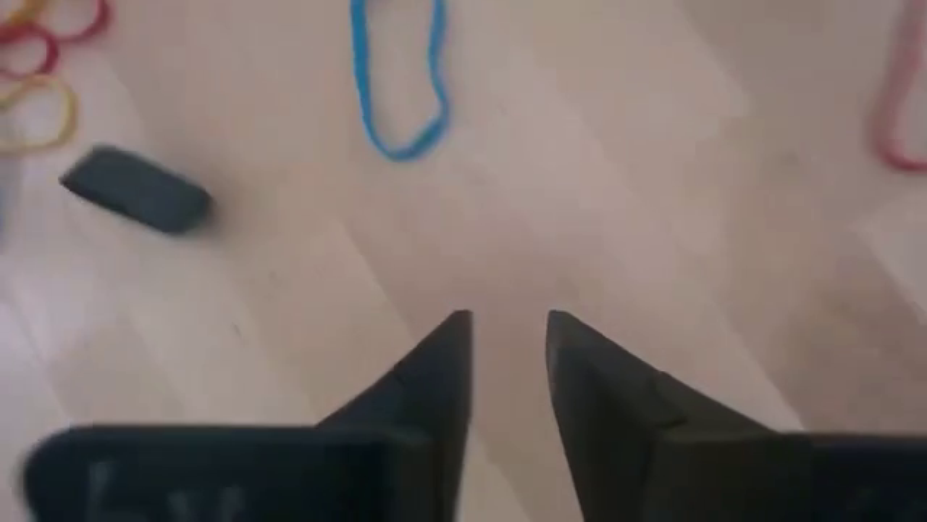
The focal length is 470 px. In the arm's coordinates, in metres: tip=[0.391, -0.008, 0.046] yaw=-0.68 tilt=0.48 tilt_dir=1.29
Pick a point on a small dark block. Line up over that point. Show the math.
Small dark block: at (138, 189)
Spot straight below the gripper: (523, 325)
Error right in the picture ≈ -0.137 m
Error up in the picture ≈ 0.047 m
Picture right, in the arm's axes = (cos(yaw), sin(yaw)) = (cos(-0.68), sin(-0.68)) = (0.778, -0.629)
Picture up, in the arm's axes = (-sin(yaw), cos(yaw)) = (0.629, 0.778)
Move = error right * picture right + error up * picture up = -0.137 * (0.778, -0.629) + 0.047 * (0.629, 0.778) = (-0.077, 0.123) m
Goal = tip + move = (0.391, -0.008) + (-0.077, 0.123) = (0.314, 0.115) m
Length of the move = sqrt((-0.077)^2 + 0.123^2) = 0.145 m
Lined up before moving (within 0.02 m)? 0.145 >= 0.02, so no
